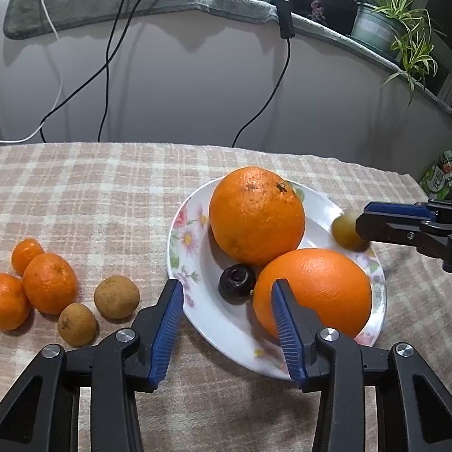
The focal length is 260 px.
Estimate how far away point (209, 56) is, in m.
0.35
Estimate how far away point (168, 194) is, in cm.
23.9
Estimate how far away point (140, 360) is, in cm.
7.1
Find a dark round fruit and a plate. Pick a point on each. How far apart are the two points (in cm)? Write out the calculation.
Dark round fruit: pixel (238, 278), depth ≈ 16.8 cm
Plate: pixel (196, 259), depth ≈ 17.3 cm
Gap across the image ≈ 3.1 cm
Depth gap = 17.3 - 16.8 = 0.5 cm
Total distance = sqrt(gap across the image^2 + depth gap^2) = sqrt(3.1^2 + 0.5^2) = 3.1 cm
